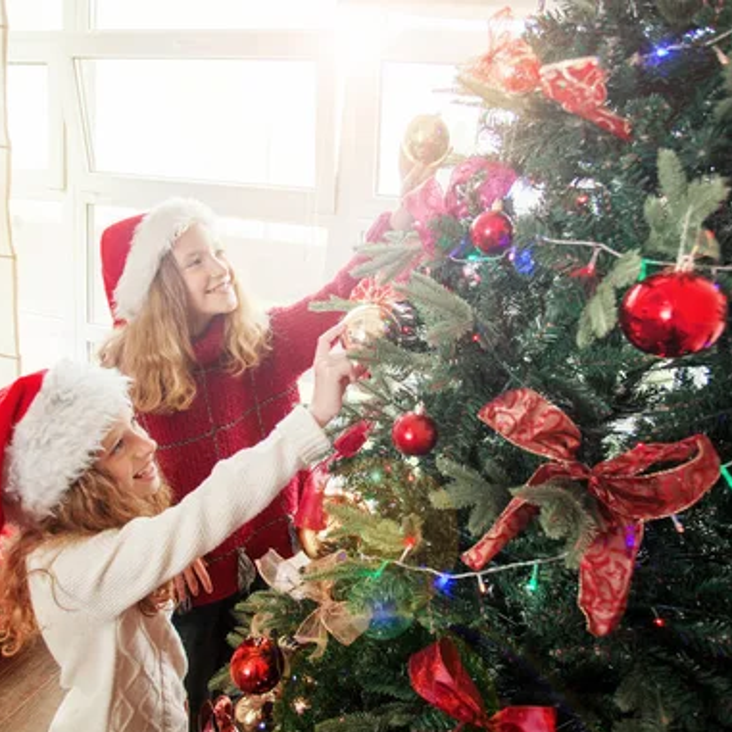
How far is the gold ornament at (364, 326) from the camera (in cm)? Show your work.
Edges: (341, 326), (387, 326)
Physical span ≈ 6.8 cm
Apparent span = 387 - 341 = 46 px
Focal length ≈ 640 px
Depth = focal length × physical span / apparent span = 640 × 6.8 / 46 = 94.6 cm
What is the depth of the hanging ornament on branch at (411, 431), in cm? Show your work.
Edges: (390, 433), (437, 433)
Physical span ≈ 5.5 cm
Apparent span = 437 - 390 = 47 px
Depth = focal length × physical span / apparent span = 640 × 5.5 / 47 = 74.9 cm
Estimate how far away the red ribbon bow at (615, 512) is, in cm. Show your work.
Edges: (478, 414), (720, 478)
Physical span ≈ 24.3 cm
Apparent span = √((720 - 478)² + (478 - 414)²) = 250 px
Depth = focal length × physical span / apparent span = 640 × 24.3 / 250 = 62.2 cm
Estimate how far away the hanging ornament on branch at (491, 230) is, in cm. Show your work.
Edges: (492, 210), (492, 256)
Physical span ≈ 5.3 cm
Apparent span = 256 - 210 = 46 px
Depth = focal length × physical span / apparent span = 640 × 5.3 / 46 = 73.7 cm
